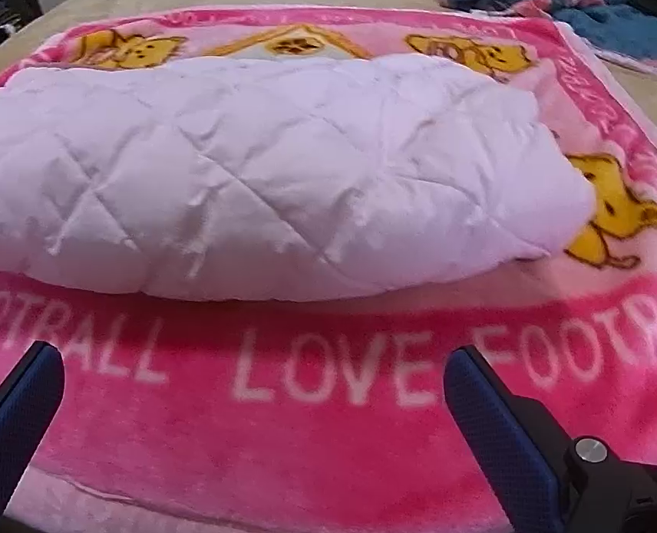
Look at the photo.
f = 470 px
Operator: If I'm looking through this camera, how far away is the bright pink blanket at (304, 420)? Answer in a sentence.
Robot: The camera is 0.258 m from the bright pink blanket at (304, 420).
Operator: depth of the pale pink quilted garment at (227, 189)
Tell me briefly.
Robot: Roughly 0.265 m from the viewpoint.
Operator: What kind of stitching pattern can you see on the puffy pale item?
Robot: It has a diamond-shaped quilted stitching pattern.
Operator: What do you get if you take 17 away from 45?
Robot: Taking 17 away from 45 leaves 28.
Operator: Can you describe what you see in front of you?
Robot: A puffy pale pink bundle is lying on a bright pink blanket decorated with yellow cartoon animals and pale lettering. The dark tips of my gripper show at the bottom left and bottom right, and some bluish fabric is visible in the top right corner.
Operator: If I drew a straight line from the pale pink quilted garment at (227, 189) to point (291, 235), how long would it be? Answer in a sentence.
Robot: I get 0.046 m.
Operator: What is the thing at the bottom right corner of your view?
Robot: It is one of my gripper's fingers, with a dark blue pad and a black body.
